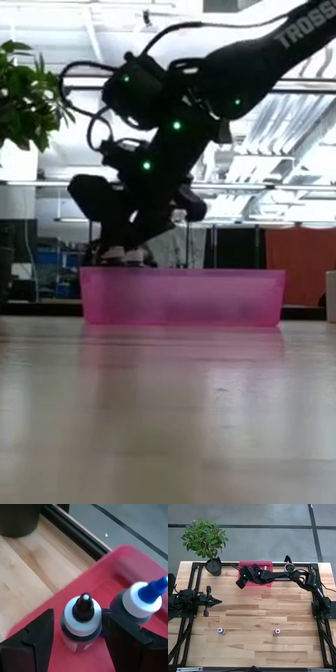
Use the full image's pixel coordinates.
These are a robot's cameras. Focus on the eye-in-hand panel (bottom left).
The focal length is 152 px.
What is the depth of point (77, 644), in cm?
12.5
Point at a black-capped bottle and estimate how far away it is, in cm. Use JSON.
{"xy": [82, 613], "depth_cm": 10.2}
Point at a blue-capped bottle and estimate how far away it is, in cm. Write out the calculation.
Location: (144, 597)
Edges: (132, 585), (157, 610)
Span in pixels = √((157 − 132)² + (610 − 585)²) = 35 px
Actual span ≈ 2.7 cm
Distance from the camera = focal length × actual span ÷ span in pixels = 152 × 2.7 ÷ 35 = 11.7 cm
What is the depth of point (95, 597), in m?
0.22
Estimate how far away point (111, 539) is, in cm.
149.8
